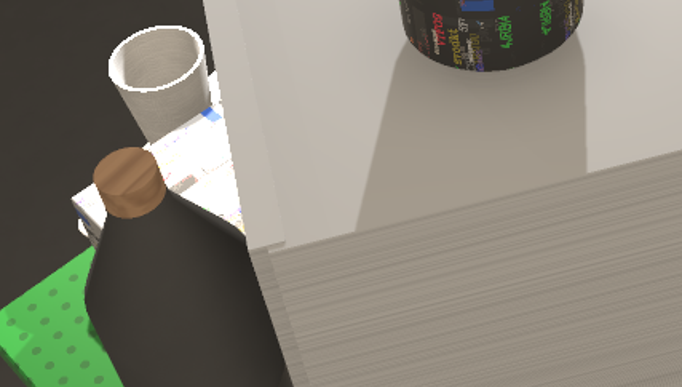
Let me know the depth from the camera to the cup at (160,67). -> 103.7 cm
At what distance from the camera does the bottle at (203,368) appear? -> 64.2 cm
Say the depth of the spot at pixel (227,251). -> 63.7 cm
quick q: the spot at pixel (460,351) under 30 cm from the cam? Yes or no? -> no
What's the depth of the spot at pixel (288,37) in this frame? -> 59.1 cm
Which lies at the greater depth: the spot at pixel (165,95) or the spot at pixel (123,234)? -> the spot at pixel (165,95)
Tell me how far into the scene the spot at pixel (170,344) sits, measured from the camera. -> 62.5 cm
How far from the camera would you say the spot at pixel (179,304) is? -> 62.0 cm
